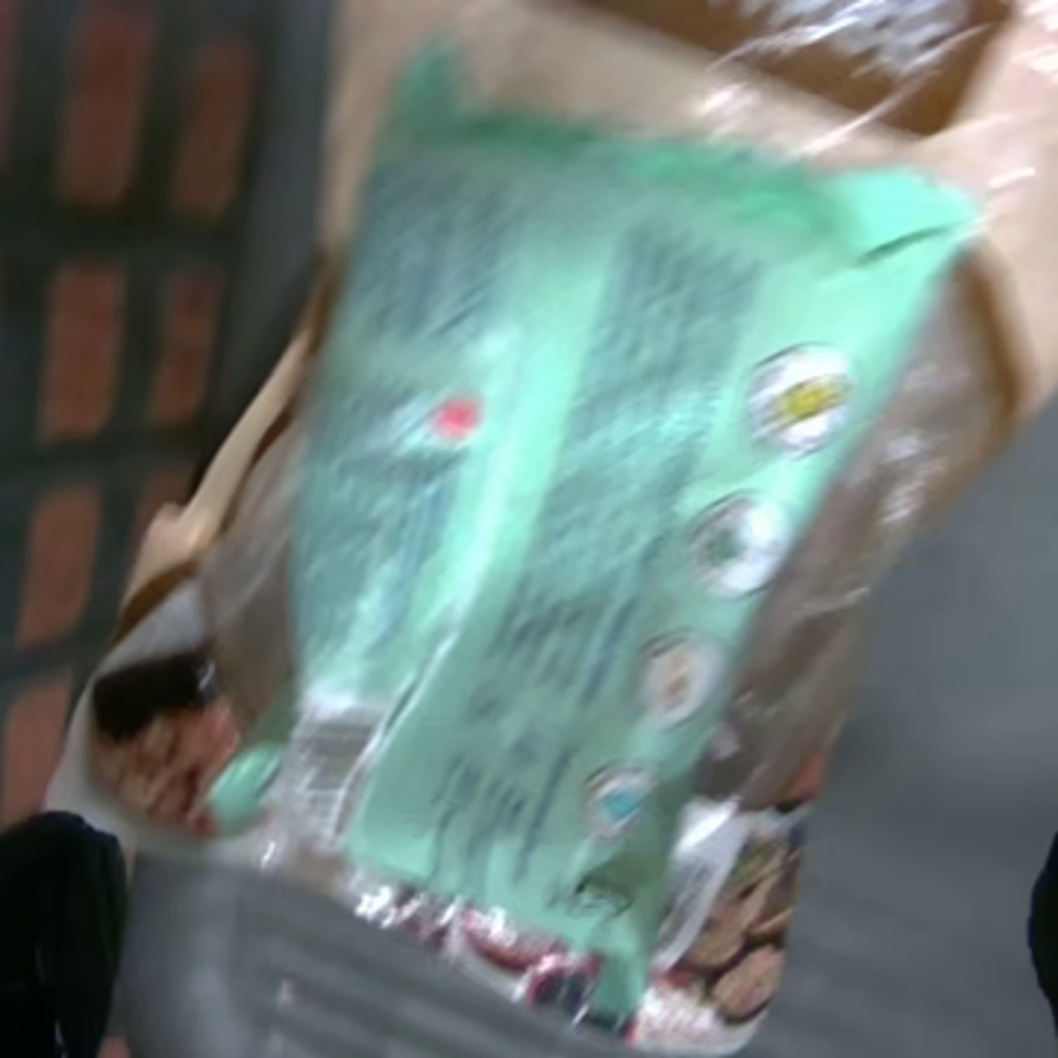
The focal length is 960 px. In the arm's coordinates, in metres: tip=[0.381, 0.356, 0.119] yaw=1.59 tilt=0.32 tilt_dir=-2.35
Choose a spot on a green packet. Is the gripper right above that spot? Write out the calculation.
Green packet: pixel (633, 310)
Going straight down, the gripper lands at: (616, 731)
Gap right in the image ≈ 0.000 m
Gap up in the image ≈ 0.054 m
Image right, in the arm's axes = (cos(yaw), sin(yaw)) = (cos(1.59), sin(1.59)) = (-0.019, 1.000)
Image up, in the arm's axes = (-sin(yaw), cos(yaw)) = (-1.000, -0.019)
Move = gap right × image right + gap up × image up = 0.000 × (-0.019, 1.000) + 0.054 × (-1.000, -0.019) = (-0.054, -0.001) m
Target = tip + move = (0.381, 0.356) + (-0.054, -0.001) = (0.327, 0.355) m
Length of the move = √((-0.054)² + (-0.001)²) = 0.054 m
Lined up (within 0.02 m)? 0.054 ≥ 0.02, so no
